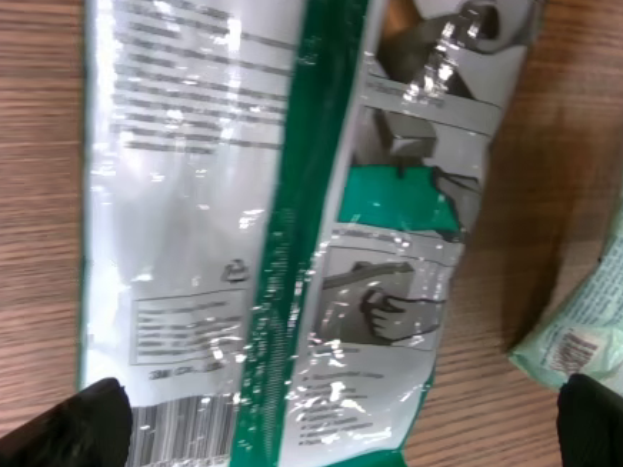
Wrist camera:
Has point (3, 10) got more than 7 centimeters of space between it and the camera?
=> Yes.
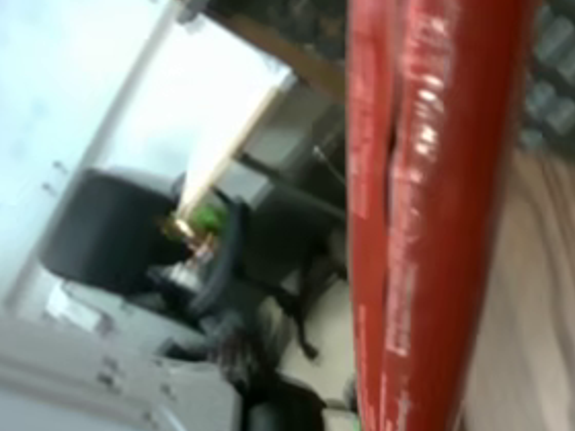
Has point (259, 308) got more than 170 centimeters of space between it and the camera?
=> Yes.
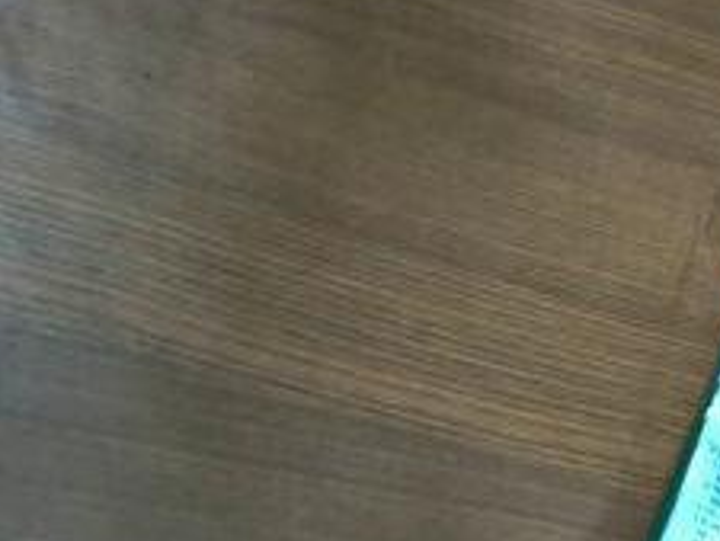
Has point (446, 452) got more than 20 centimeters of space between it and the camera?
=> Yes.
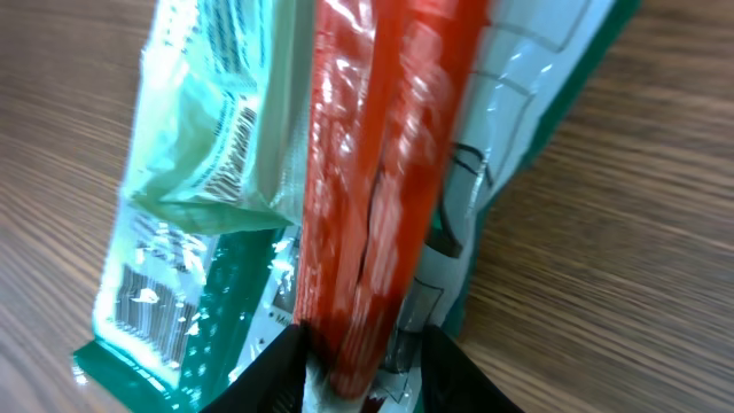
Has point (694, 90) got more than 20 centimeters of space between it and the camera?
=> No.
